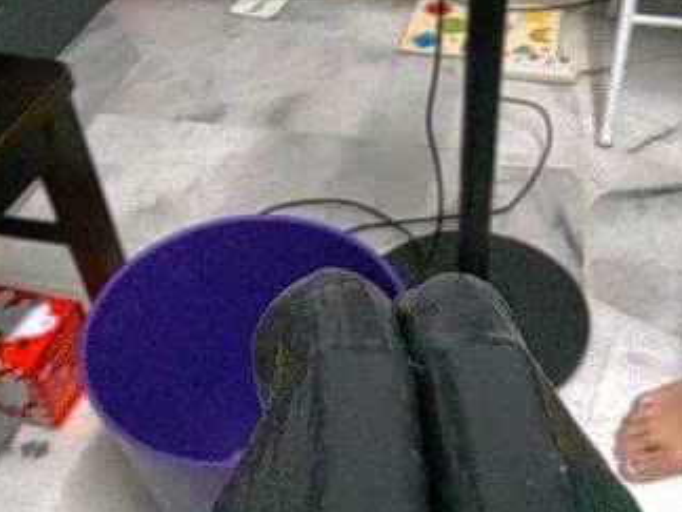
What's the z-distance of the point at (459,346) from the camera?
About 3.1 inches from the camera.

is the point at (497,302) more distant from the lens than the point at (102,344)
no

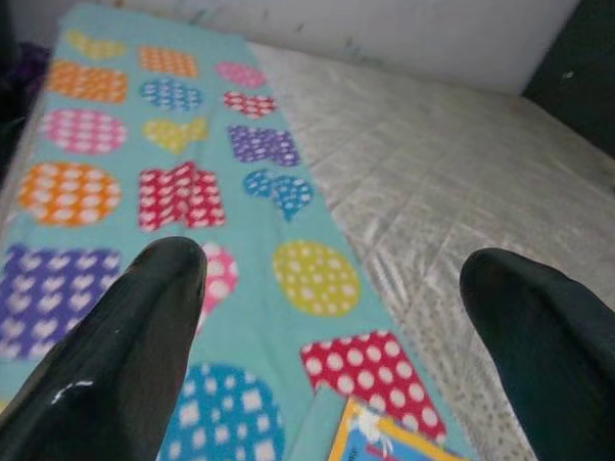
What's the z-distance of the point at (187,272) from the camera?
About 3.5 inches from the camera.

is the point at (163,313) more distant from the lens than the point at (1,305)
no

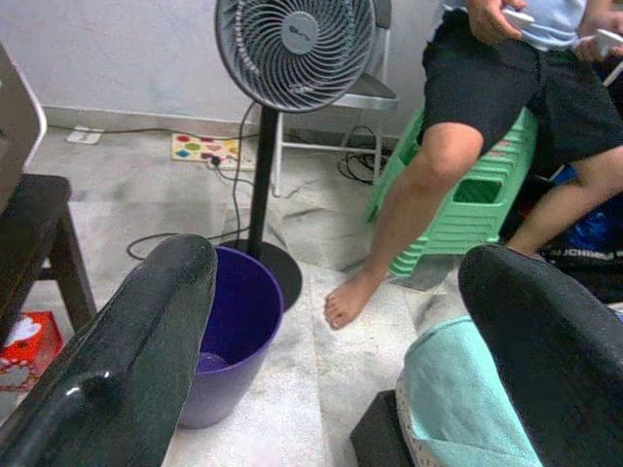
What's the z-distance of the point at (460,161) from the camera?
About 31.1 inches from the camera.

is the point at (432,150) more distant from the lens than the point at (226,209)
no

